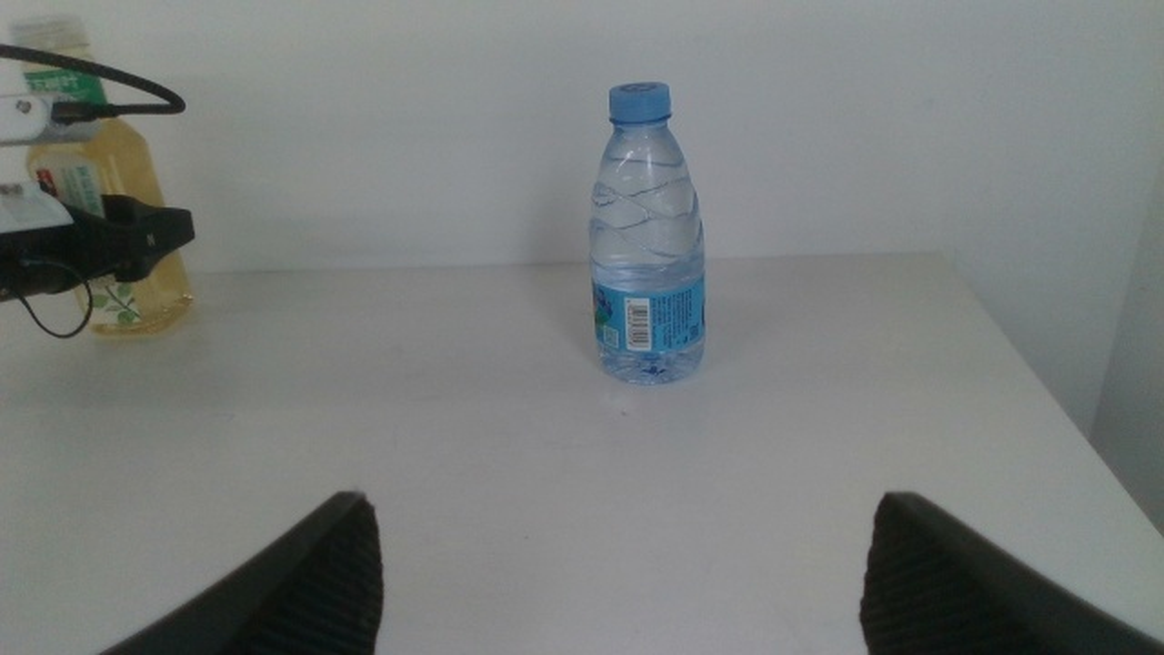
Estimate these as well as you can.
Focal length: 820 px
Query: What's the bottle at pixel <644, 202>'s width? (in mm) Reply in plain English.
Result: Edge to edge, the bottle at pixel <644, 202> spans 64 millimeters.
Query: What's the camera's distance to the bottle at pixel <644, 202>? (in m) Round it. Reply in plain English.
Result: The bottle at pixel <644, 202> sits 0.44 meters from the camera.
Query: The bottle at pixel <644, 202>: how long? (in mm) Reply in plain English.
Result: Taking its longest dimension, the bottle at pixel <644, 202> measures about 170 millimeters.
